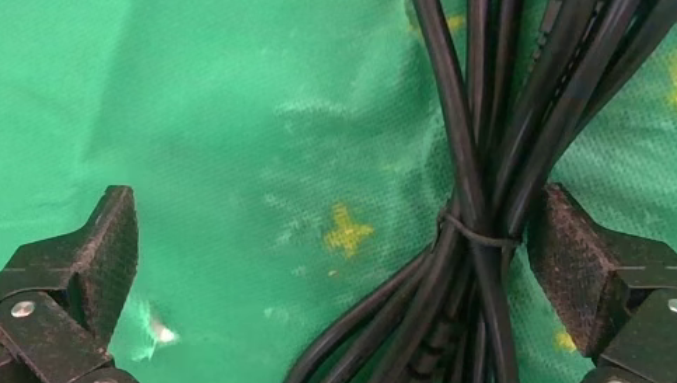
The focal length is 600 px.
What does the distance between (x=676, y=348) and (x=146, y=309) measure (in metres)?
0.14

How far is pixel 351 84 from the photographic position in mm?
157

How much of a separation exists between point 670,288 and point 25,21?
7.19 inches

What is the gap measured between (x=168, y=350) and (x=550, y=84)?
13.6cm

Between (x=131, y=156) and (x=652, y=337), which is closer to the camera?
(x=652, y=337)

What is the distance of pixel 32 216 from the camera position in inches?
7.35

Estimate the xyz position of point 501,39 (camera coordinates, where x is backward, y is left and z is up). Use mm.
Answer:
(-140, -37, 35)

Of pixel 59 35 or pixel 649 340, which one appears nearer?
pixel 649 340

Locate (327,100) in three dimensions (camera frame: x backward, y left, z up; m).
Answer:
(-0.158, 0.003, 0.024)

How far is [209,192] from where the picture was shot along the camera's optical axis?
173 mm

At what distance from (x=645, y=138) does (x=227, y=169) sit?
0.11 meters

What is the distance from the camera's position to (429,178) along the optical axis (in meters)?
0.16

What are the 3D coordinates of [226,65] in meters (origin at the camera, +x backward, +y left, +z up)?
(-0.162, 0.031, 0.035)

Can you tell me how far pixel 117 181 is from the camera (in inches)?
7.16

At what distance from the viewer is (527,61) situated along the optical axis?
146 millimetres

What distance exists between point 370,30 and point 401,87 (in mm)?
17

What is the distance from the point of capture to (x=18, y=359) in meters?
0.10

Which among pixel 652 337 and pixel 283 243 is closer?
pixel 652 337

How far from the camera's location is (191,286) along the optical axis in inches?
7.18

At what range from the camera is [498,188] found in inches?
5.35

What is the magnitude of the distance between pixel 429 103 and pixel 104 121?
9.6cm
